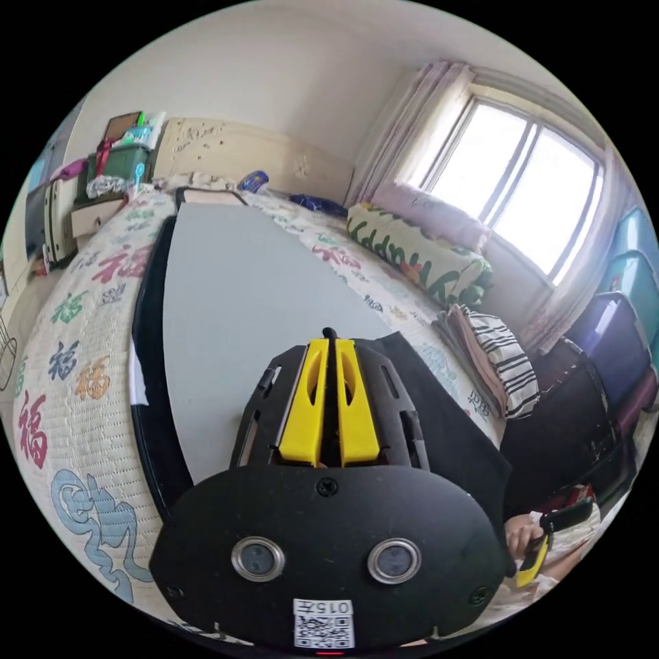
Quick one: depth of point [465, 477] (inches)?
9.6 inches
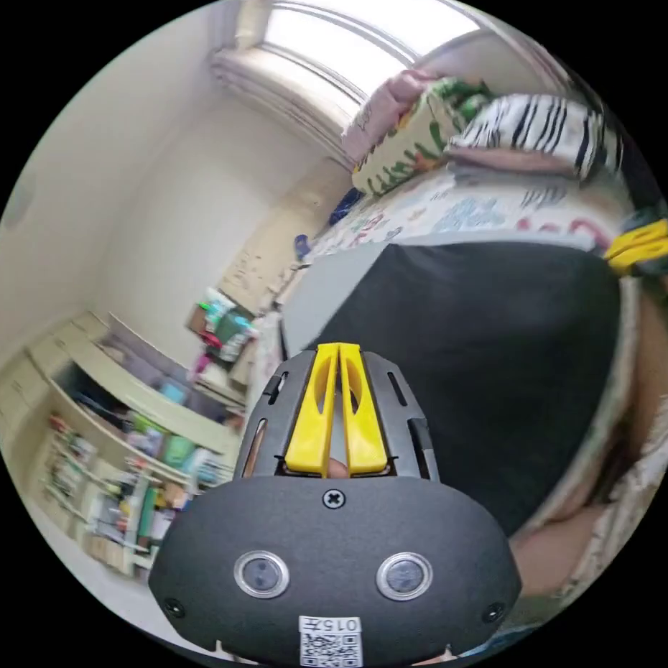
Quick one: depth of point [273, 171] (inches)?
80.6 inches
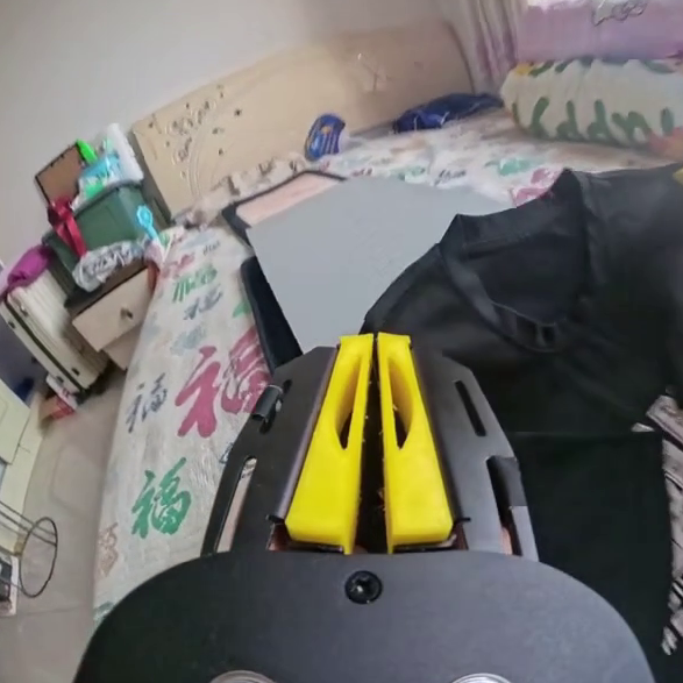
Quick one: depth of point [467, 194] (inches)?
28.6 inches
